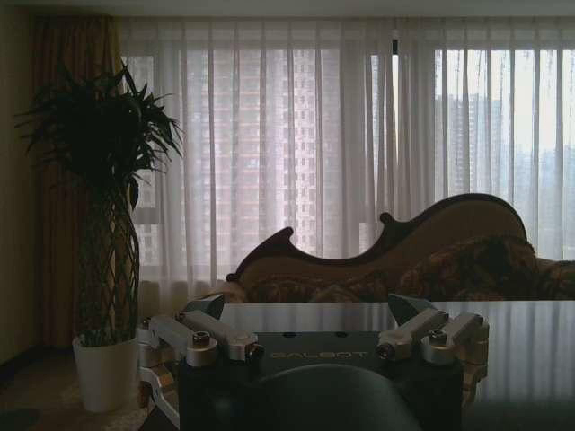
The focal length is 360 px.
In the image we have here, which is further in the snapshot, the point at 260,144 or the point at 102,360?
the point at 260,144

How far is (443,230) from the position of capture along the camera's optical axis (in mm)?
1921

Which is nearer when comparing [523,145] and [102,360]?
[102,360]

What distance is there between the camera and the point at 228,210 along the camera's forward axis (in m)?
2.520

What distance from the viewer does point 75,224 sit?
234.5cm

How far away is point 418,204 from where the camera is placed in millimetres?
2558

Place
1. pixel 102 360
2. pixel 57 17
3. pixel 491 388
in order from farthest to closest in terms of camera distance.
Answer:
pixel 57 17 → pixel 102 360 → pixel 491 388

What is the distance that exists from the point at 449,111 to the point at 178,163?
1.991 m

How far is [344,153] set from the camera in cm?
252.5

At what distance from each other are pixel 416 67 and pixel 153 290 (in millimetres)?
2493

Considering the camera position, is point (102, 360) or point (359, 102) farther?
point (359, 102)

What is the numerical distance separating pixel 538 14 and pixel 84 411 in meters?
3.587

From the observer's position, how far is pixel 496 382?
385 millimetres

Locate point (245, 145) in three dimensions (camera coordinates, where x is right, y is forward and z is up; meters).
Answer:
(-0.303, 2.508, 0.528)

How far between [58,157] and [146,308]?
1.261 meters

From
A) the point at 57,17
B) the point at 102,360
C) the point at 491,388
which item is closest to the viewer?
the point at 491,388

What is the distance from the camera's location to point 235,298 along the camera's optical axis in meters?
1.607

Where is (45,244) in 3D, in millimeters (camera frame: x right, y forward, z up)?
(-1607, 2323, -160)

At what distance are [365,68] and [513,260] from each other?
1616 mm

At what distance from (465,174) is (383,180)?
61.2cm

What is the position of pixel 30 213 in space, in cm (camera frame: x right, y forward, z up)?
(-169.8, 230.9, 4.8)

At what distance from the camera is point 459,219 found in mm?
1925

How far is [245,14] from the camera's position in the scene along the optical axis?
236.0cm
